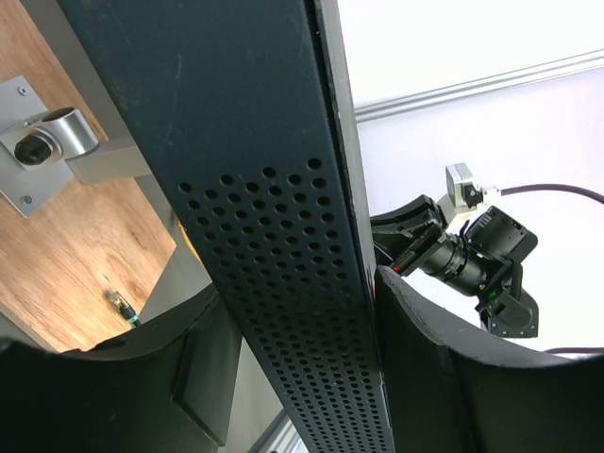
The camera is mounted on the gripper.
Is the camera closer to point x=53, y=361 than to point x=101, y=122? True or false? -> true
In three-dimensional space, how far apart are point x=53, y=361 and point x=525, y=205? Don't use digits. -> one hundred two centimetres
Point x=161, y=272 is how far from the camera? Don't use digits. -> fifty centimetres
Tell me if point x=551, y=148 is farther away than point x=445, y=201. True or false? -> true
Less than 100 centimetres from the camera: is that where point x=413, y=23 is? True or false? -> true
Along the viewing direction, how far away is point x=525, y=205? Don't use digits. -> eighty-nine centimetres
